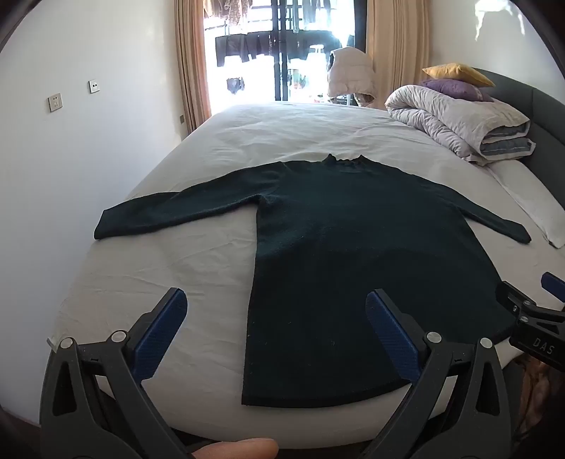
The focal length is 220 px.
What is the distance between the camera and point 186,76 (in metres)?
1.821

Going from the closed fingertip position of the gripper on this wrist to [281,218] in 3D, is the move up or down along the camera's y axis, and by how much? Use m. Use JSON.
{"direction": "up", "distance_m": 0.050}

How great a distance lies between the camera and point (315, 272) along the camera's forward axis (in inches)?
11.97

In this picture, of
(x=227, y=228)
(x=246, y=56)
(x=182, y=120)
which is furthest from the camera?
(x=246, y=56)

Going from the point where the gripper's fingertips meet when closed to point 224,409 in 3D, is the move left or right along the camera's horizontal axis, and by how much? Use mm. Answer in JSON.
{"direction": "left", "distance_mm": 56}

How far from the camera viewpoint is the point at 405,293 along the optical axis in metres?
0.269

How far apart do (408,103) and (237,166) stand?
135.4 centimetres

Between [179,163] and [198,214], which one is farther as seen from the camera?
[179,163]

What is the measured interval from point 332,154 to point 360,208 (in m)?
0.250

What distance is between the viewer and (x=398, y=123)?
117.0cm

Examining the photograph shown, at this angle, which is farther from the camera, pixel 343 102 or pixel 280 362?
pixel 343 102

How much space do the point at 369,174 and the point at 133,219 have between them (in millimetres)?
574

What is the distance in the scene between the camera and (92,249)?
31.9cm

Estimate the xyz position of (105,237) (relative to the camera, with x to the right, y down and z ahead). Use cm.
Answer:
(-36.2, 2.2, 34.7)

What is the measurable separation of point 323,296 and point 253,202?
240mm

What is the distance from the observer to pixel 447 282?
0.901ft

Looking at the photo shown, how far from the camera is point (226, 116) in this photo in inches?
43.01

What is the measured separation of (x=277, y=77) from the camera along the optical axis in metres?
2.167

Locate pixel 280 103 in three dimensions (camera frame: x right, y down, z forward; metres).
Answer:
(0.018, -0.905, 1.416)

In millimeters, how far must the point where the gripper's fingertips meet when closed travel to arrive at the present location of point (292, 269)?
179

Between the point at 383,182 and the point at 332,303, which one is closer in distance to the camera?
the point at 332,303

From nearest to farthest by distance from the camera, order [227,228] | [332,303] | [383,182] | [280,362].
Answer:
[280,362] < [332,303] < [227,228] < [383,182]

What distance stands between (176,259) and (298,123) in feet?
2.866

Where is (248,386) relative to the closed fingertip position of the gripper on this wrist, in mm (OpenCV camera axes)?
(-31, 136, 52)

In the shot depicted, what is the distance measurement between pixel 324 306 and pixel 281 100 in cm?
267.6

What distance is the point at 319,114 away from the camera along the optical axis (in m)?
1.140

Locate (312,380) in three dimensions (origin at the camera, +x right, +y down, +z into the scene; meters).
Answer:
(0.037, 0.167, 0.189)
